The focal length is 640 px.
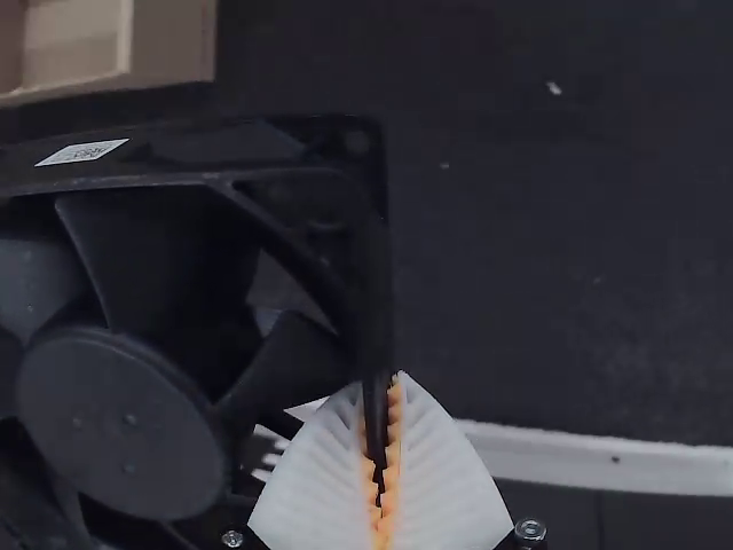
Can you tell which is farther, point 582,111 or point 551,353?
point 551,353

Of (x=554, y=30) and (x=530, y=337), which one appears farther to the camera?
(x=530, y=337)

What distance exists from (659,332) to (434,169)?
149mm

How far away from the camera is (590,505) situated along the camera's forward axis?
34.0 cm

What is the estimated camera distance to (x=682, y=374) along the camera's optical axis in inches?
12.14

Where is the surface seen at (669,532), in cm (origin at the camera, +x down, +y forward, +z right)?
(15.5, 33.0, 18.7)

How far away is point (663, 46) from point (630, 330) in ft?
0.504

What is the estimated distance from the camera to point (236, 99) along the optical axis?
331 millimetres

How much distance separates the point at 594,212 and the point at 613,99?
60mm

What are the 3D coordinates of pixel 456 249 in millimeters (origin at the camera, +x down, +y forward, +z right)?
(-20, 324, 42)

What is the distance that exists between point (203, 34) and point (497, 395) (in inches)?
10.32

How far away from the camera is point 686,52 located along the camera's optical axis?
0.268m

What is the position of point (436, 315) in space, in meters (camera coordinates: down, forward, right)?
(0.014, 0.335, 0.033)

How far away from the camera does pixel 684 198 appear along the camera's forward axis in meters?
0.287

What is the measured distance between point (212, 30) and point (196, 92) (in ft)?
0.126

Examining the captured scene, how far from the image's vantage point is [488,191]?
1.026 feet

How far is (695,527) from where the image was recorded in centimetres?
32.5

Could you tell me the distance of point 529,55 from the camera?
290 millimetres

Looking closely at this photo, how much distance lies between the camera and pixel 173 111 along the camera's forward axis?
34.2cm

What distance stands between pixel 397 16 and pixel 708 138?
175 millimetres
